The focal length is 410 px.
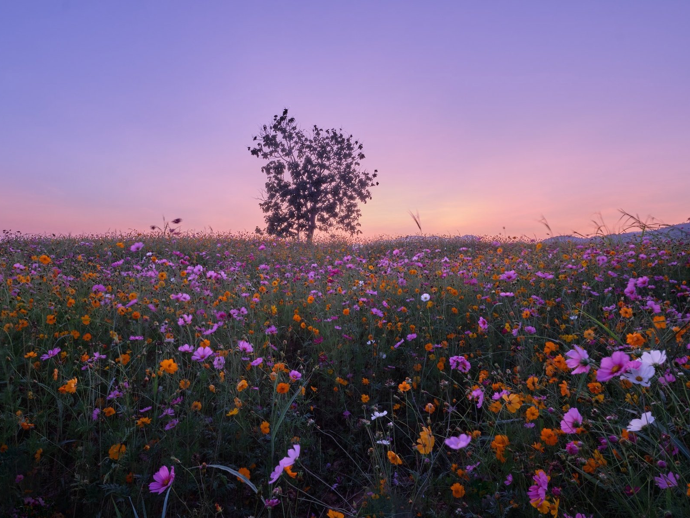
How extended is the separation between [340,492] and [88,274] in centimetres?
348

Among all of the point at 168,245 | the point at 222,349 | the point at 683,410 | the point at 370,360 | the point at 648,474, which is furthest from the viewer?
the point at 168,245

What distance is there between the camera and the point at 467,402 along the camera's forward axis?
2.80 meters

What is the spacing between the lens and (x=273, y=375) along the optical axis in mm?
2247

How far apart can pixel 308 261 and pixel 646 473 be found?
6370 millimetres

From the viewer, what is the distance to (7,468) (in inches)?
67.8

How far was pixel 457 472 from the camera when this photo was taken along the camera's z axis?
1.82 meters

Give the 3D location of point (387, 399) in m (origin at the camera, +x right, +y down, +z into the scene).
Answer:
(0.30, 1.00, 2.94)

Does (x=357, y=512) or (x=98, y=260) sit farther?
(x=98, y=260)

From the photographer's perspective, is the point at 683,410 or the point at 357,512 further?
the point at 683,410

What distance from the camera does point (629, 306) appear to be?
2.76 m

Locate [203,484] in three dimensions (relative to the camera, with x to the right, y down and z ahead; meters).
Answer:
(-0.62, 0.99, 1.78)

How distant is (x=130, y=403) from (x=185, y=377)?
1.22ft

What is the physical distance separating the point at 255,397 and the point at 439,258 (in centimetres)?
770

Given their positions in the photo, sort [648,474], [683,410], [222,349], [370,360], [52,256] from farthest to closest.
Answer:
[52,256]
[370,360]
[222,349]
[683,410]
[648,474]

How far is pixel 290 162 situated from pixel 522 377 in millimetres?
19173

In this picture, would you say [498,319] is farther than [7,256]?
No

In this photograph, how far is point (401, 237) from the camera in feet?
54.4

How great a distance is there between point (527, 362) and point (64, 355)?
3086 millimetres

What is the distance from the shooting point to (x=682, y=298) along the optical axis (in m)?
4.09

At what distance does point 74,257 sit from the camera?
24.7ft

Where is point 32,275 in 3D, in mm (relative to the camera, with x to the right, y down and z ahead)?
(-2949, 153, 3743)

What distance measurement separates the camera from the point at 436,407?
2.75 meters
